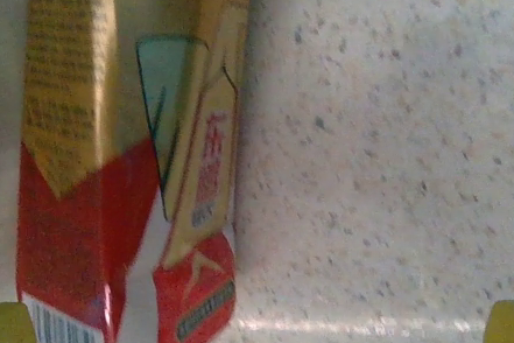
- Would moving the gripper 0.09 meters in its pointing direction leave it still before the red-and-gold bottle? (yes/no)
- No
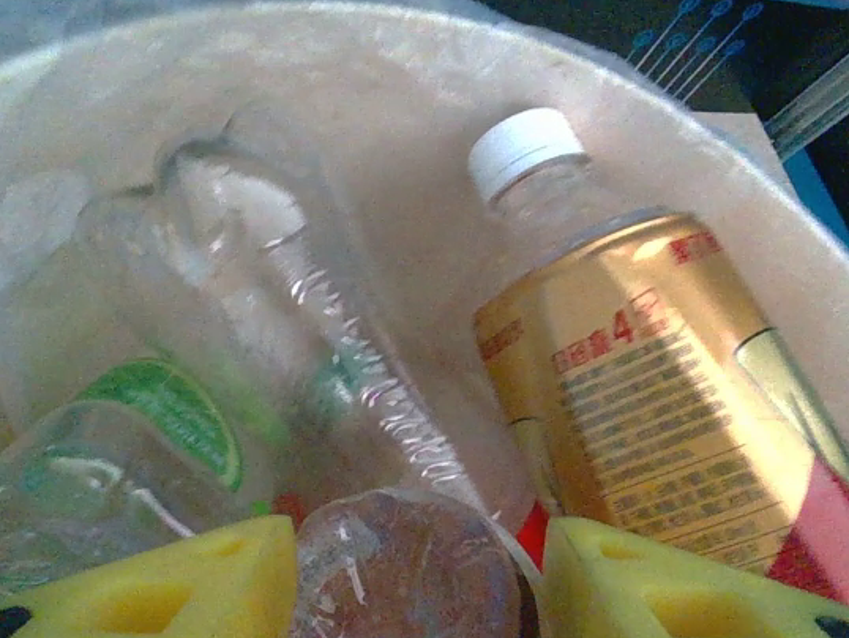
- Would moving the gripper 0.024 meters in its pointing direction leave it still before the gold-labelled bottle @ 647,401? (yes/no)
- Yes
